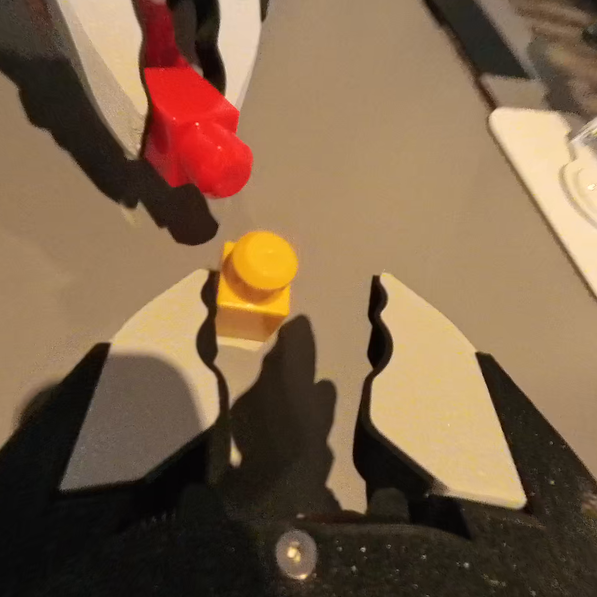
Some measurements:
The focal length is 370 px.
Checking the table at pixel <376, 144> against the yellow block at pixel <256, 286>, the farther from the camera turns out to be the table.
The red block at pixel <195, 135> sits 141 mm from the camera.
The direct distance between the table at pixel <376, 144> and the yellow block at pixel <256, 286> works out to 204 mm.
The Euclidean distance from the red block at pixel <195, 135> to pixel <97, 285> measures 87 mm.
